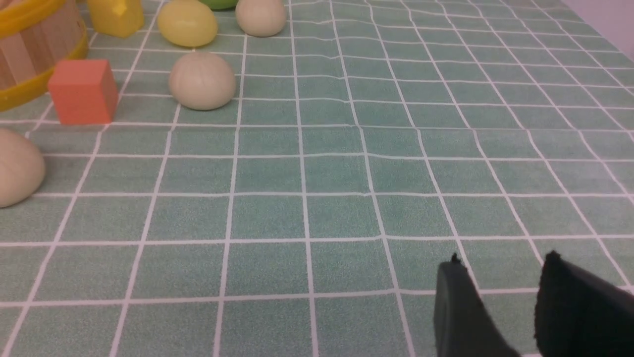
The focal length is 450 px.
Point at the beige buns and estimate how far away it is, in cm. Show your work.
Location: (15, 166)
Edges: (23, 136), (23, 200)
Size in pixels = 200 - 136 = 64 px
Real size ≈ 3.9 cm
Depth = focal length × real size / size in pixels = 450 × 3.9 / 64 = 27.4 cm
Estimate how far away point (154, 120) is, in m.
0.35
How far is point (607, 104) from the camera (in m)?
0.44
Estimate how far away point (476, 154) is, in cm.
35.8
